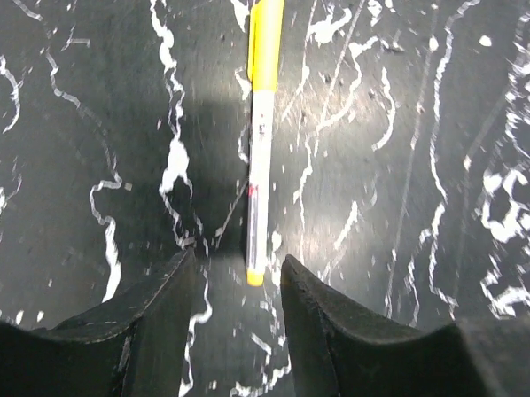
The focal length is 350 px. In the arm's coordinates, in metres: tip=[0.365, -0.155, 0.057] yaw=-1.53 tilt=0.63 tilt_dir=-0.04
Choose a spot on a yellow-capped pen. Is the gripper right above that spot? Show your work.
Yellow-capped pen: pixel (265, 33)
Where the gripper would land: (232, 230)
Offset right in the image: about 0.015 m
Offset up in the image: about 0.097 m
Image right, in the arm's axes = (cos(yaw), sin(yaw)) = (cos(-1.53), sin(-1.53)) = (0.041, -0.999)
Image up, in the arm's axes = (-sin(yaw), cos(yaw)) = (0.999, 0.041)
Move = offset right * image right + offset up * image up = 0.015 * (0.041, -0.999) + 0.097 * (0.999, 0.041) = (0.098, -0.011) m
Target = tip + move = (0.365, -0.155) + (0.098, -0.011) = (0.463, -0.166) m
Length of the move = sqrt(0.098^2 + (-0.011)^2) = 0.099 m
Lined up (within 0.02 m)? 0.099 >= 0.02, so no
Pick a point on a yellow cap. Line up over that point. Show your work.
Yellow cap: pixel (262, 70)
Where the gripper would land: (232, 230)
Offset right in the image: about 0.014 m
Offset up in the image: about 0.081 m
Image right, in the arm's axes = (cos(yaw), sin(yaw)) = (cos(-1.53), sin(-1.53)) = (0.041, -0.999)
Image up, in the arm's axes = (-sin(yaw), cos(yaw)) = (0.999, 0.041)
Move = offset right * image right + offset up * image up = 0.014 * (0.041, -0.999) + 0.081 * (0.999, 0.041) = (0.081, -0.011) m
Target = tip + move = (0.365, -0.155) + (0.081, -0.011) = (0.446, -0.166) m
Length of the move = sqrt(0.081^2 + (-0.011)^2) = 0.082 m
Already lined up (within 0.02 m)? 0.082 >= 0.02, so no
